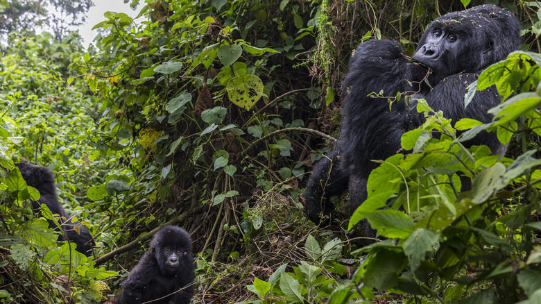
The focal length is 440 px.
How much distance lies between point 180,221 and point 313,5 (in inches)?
77.0

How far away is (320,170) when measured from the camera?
116 inches

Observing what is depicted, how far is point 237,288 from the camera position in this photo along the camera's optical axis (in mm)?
2514

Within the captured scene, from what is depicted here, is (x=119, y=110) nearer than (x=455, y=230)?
No

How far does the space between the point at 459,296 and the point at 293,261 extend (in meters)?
1.41

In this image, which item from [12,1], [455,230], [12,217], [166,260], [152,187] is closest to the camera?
[455,230]

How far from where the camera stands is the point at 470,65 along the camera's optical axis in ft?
7.64

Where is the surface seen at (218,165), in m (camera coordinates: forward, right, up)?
(2.93, -0.35, -0.09)

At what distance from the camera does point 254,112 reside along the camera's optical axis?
11.1 feet

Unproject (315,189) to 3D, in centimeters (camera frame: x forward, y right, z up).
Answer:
(295, 30, -25)

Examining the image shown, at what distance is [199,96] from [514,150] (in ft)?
7.23

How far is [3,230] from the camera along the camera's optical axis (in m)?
1.88

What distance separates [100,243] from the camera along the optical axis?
3590 mm

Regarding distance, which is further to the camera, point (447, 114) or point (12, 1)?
point (12, 1)

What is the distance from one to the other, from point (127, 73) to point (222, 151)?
1198 millimetres

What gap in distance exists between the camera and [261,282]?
68.0 inches

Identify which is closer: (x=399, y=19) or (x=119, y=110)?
(x=399, y=19)

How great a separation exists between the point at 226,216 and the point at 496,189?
235 cm

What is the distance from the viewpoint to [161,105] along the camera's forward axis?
346cm

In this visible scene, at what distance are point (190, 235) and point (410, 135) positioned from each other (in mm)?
2280

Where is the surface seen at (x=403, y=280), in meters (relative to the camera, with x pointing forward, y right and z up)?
(1.04, 0.31, -0.30)

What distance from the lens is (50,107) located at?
21.6 ft

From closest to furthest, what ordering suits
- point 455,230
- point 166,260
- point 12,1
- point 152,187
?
point 455,230
point 166,260
point 152,187
point 12,1
